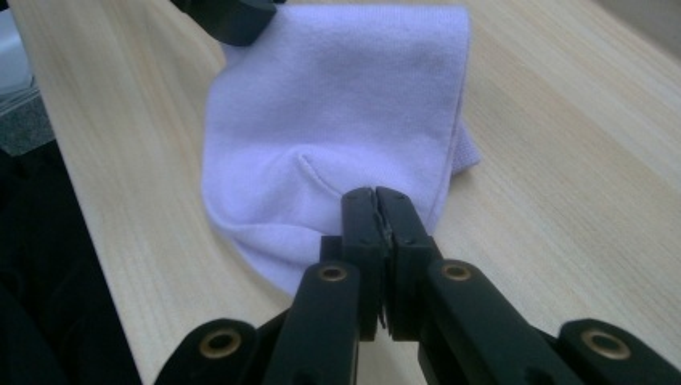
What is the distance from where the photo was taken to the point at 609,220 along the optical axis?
123mm

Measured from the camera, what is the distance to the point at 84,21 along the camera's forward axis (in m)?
0.19

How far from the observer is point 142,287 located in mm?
129

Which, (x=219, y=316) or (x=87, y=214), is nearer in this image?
(x=219, y=316)

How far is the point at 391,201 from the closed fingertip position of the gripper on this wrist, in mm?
28

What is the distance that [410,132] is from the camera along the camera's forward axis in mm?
96

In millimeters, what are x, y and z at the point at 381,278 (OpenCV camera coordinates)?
(9, 18, 72)

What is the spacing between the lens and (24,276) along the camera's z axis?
0.756 ft

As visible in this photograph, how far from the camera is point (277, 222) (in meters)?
0.10

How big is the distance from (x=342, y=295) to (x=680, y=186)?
140 millimetres

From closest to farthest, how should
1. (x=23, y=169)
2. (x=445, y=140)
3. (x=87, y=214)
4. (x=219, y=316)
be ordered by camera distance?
1. (x=445, y=140)
2. (x=219, y=316)
3. (x=87, y=214)
4. (x=23, y=169)

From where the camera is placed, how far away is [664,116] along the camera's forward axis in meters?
0.14

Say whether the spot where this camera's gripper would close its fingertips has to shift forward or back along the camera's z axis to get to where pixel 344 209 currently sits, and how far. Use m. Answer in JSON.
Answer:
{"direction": "back", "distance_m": 0.028}

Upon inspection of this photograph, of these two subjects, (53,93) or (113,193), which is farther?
(53,93)

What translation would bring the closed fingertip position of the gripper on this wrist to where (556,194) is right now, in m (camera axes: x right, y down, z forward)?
(0.071, -0.006, 0.016)

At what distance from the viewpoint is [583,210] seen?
0.12 metres

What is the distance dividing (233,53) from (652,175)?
0.15 metres

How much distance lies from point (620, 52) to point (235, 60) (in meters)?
0.16

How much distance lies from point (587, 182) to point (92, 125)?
21.1 centimetres

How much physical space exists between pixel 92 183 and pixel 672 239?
0.22 m

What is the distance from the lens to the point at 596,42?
153mm

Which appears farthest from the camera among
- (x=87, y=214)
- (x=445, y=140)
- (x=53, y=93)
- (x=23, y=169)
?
(x=23, y=169)

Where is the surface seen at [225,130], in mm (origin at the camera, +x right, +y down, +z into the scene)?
(-34, -19, 105)

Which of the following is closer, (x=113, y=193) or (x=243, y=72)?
(x=243, y=72)

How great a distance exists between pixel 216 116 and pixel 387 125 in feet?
0.17

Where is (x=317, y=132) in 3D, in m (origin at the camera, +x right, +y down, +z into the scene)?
(-0.007, -0.017, 0.101)

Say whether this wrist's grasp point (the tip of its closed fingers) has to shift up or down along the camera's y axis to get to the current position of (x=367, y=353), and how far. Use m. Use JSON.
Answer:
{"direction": "down", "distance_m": 0.046}
